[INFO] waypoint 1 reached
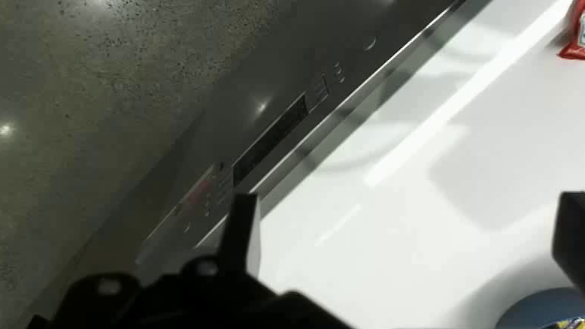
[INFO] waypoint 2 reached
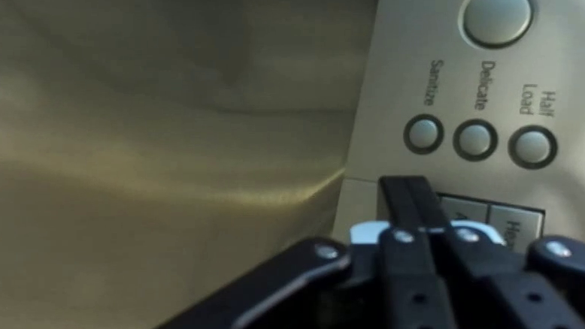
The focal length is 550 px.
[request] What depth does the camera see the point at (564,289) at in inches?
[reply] It's 4.5 inches away.
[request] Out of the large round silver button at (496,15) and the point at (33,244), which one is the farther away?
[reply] The point at (33,244) is further.
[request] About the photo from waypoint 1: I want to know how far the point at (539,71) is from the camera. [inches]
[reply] Maybe 17.4 inches.
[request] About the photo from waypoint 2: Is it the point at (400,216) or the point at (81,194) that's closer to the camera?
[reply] The point at (400,216) is closest.
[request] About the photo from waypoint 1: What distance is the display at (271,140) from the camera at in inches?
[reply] It's 23.2 inches away.
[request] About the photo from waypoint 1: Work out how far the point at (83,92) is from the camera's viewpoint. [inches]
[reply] I'd estimate 54.3 inches.
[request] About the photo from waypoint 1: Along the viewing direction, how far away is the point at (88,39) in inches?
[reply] 51.9 inches from the camera.
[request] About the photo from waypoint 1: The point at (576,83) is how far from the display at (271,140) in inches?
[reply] That's roughly 11.7 inches.
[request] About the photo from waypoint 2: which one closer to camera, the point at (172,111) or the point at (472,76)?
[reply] The point at (472,76) is the nearer one.
